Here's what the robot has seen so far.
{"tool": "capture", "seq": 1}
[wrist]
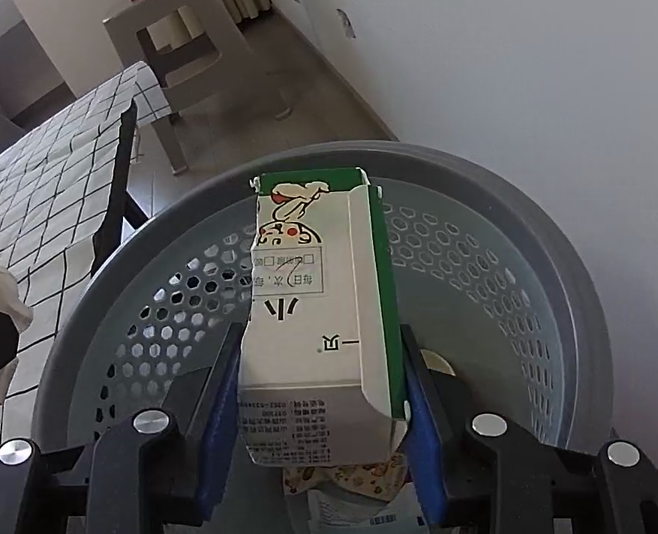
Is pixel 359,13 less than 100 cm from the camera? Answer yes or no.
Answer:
Yes.
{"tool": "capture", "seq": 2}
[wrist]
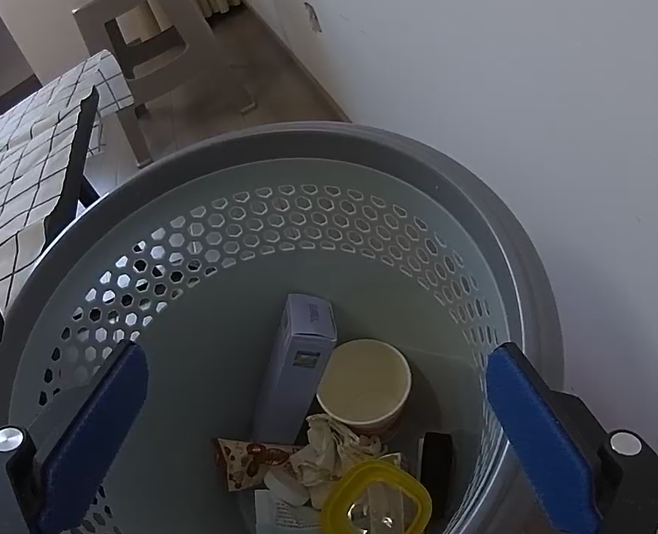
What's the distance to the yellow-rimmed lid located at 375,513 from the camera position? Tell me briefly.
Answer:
Roughly 29.6 cm from the viewpoint.
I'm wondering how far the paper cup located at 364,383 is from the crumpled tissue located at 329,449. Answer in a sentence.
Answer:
I'd say 5.6 cm.
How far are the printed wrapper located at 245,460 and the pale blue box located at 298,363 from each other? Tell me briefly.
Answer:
10.9 cm
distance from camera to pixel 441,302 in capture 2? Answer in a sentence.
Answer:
Its depth is about 24.8 cm.
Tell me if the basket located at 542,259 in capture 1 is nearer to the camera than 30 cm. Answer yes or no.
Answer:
Yes.
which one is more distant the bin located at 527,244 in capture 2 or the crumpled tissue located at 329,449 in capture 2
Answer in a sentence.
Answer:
That would be the crumpled tissue.
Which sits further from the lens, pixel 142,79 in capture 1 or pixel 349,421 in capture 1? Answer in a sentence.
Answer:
Pixel 142,79 in capture 1 lies farther out.
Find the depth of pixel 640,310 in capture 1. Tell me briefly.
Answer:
Depth: 31.7 cm.
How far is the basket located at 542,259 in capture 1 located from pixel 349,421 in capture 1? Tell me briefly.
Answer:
Straight line: 10.8 cm.
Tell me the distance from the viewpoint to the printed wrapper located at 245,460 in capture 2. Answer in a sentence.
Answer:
The printed wrapper located at 245,460 in capture 2 sits about 34.8 cm away.
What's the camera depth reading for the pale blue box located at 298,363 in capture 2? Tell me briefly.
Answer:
Looks like 31.3 cm.
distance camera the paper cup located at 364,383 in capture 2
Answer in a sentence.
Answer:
The paper cup located at 364,383 in capture 2 sits about 33.1 cm away.
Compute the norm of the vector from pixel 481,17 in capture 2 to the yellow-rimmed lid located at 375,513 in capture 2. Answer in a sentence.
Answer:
I'd say 37.6 cm.
